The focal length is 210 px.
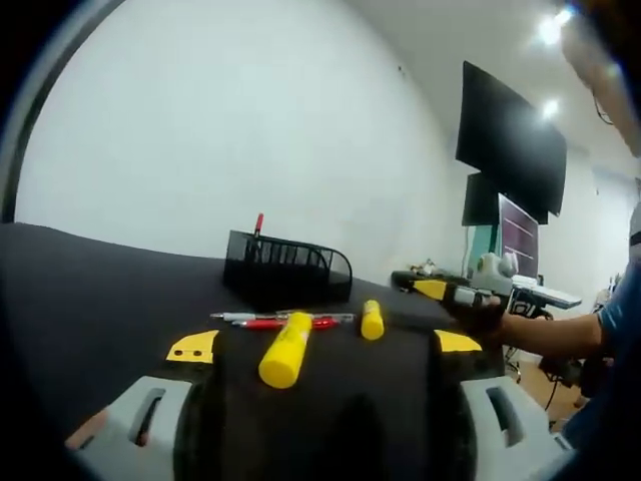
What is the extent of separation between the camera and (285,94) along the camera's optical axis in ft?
2.07

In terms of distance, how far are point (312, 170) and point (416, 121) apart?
115.4cm

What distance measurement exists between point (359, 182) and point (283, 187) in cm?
41.1

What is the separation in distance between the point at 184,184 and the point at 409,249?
1381 mm

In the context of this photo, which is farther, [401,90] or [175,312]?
[401,90]

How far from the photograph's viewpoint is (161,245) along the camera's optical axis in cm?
44.4

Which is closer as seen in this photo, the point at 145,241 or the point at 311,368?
the point at 311,368

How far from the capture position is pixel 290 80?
24.73 inches

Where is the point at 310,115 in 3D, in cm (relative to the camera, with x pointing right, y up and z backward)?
(-5.1, 48.3, -72.2)

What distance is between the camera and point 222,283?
351 millimetres

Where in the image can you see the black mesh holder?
[287, 268]

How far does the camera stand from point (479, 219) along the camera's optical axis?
95.8 cm

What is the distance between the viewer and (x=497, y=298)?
0.775 ft

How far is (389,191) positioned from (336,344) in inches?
42.12

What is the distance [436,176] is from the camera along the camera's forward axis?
1649mm

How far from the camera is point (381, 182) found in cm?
108.8

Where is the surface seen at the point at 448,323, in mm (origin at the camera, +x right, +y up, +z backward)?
(250, -167, -351)

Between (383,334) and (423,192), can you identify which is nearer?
(383,334)
